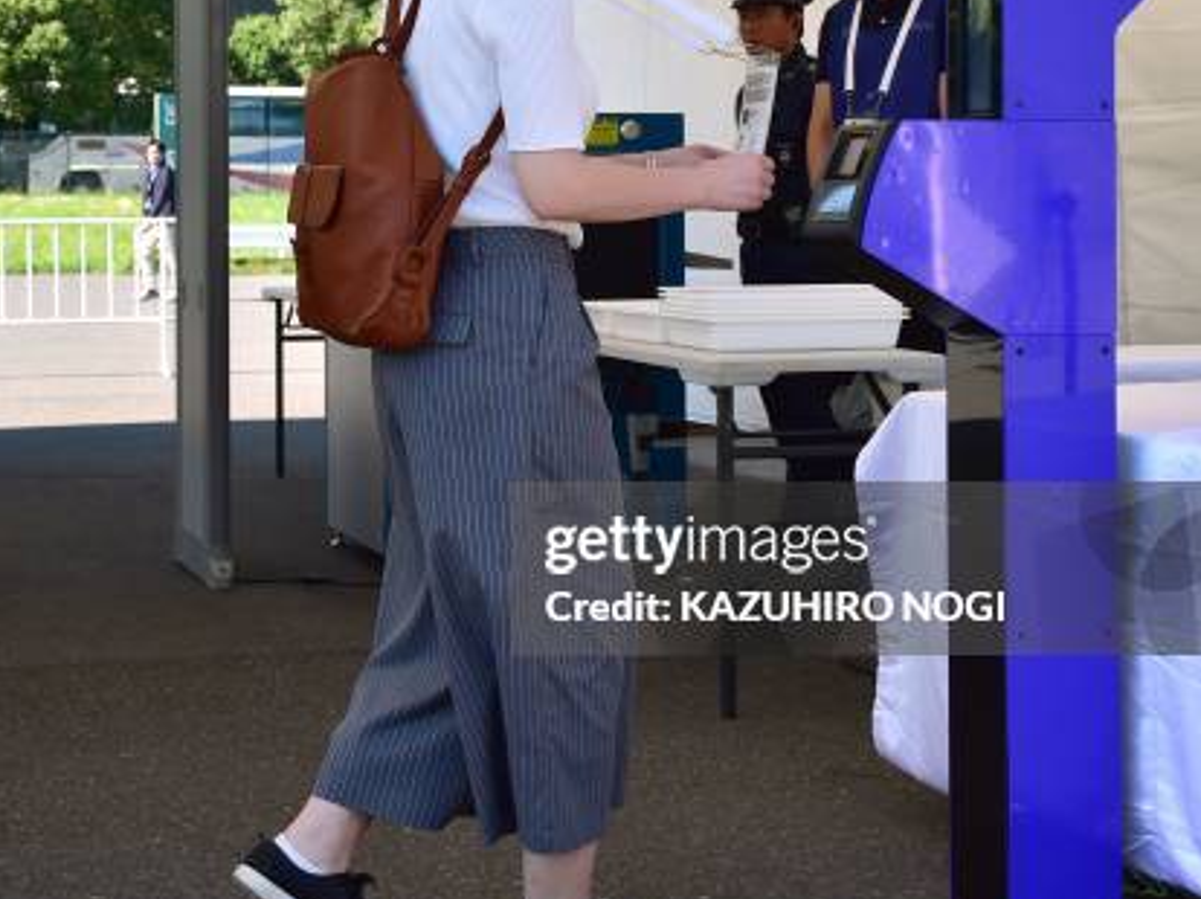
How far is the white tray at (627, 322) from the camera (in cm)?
504.7
